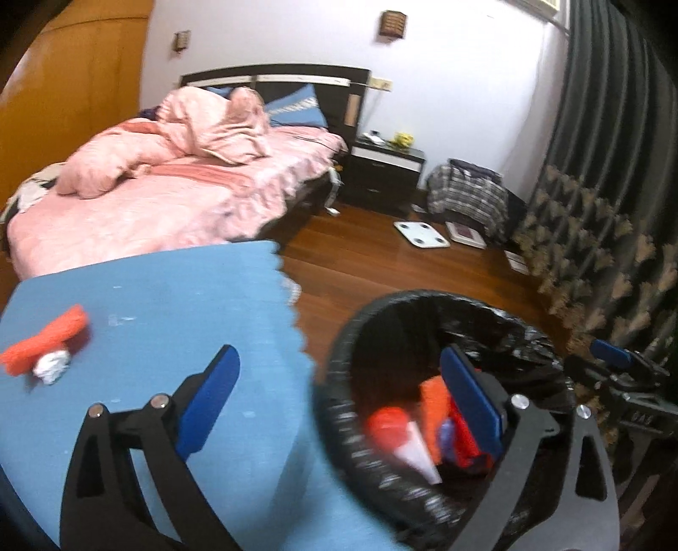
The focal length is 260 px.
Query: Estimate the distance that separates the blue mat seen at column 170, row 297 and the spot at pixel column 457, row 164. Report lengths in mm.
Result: The distance separating the blue mat seen at column 170, row 297 and the spot at pixel column 457, row 164 is roughly 1933 mm.
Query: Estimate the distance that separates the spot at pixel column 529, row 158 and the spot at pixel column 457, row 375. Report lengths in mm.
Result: The distance separating the spot at pixel column 529, row 158 and the spot at pixel column 457, row 375 is roughly 2325 mm.
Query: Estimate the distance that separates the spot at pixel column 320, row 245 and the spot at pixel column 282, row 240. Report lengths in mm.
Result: The distance separating the spot at pixel column 320, row 245 and the spot at pixel column 282, row 240 is roughly 239 mm.
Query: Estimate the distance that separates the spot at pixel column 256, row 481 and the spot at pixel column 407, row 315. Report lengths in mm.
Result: The distance separating the spot at pixel column 256, row 481 and the spot at pixel column 407, row 315 is roughly 280 mm.
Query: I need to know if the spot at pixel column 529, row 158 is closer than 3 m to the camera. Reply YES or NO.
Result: YES
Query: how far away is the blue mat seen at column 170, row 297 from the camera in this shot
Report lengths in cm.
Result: From the lens, the blue mat seen at column 170, row 297 is about 28.9 cm away.
